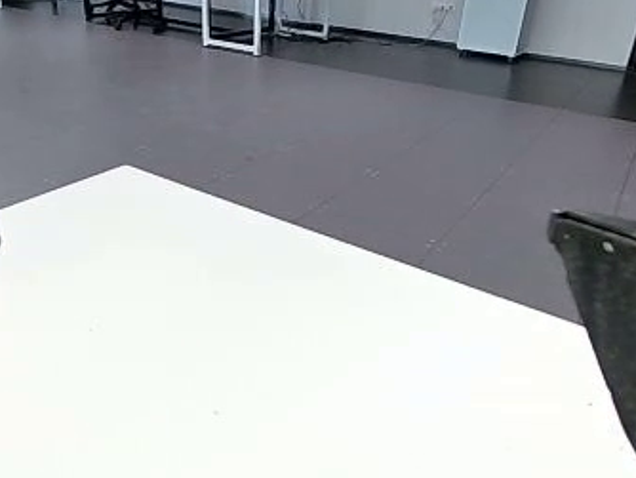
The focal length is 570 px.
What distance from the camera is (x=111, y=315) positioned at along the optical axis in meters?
0.41

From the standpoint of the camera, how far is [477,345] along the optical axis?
40.7cm

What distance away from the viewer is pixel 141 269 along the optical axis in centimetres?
46.8

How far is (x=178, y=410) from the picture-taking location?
1.109 feet

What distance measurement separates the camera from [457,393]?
0.37 m

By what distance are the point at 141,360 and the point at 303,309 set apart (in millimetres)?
122

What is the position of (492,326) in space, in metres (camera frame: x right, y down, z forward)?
(0.127, 0.063, 0.428)

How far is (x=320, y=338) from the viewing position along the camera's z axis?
16.01 inches

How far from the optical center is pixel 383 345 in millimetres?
402

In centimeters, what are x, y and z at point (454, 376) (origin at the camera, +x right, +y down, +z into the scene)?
(8.8, 8.8, 38.0)

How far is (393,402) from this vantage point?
1.169 feet

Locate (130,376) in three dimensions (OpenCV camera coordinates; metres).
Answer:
(-0.117, 0.085, 0.361)

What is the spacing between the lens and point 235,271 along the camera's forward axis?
1.553ft
